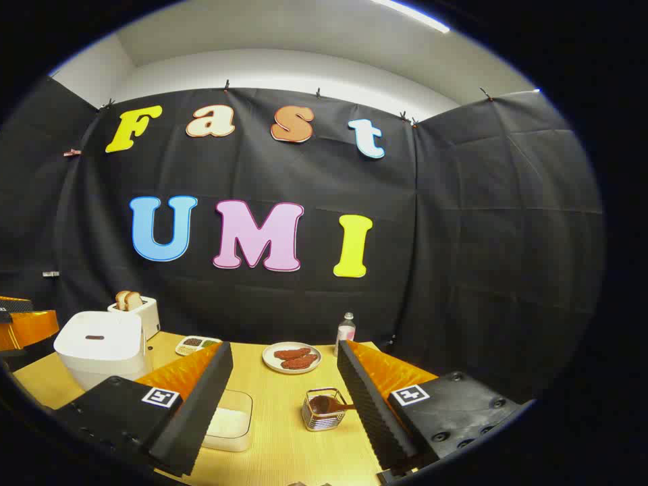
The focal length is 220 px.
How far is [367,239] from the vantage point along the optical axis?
1.00 metres

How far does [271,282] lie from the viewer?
834 millimetres

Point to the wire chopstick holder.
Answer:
[322,412]

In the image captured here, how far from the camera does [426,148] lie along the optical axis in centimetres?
111.4

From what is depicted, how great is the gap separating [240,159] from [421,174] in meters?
0.99

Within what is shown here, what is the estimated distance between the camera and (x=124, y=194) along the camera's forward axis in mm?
593

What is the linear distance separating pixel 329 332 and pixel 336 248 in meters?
0.43

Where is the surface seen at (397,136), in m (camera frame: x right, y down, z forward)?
(0.491, -0.746, 1.159)

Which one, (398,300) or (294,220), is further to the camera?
(398,300)

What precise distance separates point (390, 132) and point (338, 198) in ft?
2.23

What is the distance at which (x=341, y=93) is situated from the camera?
1.06 m

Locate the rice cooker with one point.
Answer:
(101, 347)

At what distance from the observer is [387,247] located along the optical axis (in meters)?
1.04

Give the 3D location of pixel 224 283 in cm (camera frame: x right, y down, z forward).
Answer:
(-38.5, 18.3, 76.9)

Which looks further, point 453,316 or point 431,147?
point 431,147

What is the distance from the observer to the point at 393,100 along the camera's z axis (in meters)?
1.23

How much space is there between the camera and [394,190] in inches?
42.88

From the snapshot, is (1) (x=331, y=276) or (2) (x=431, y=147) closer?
(1) (x=331, y=276)

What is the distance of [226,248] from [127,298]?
1.447ft
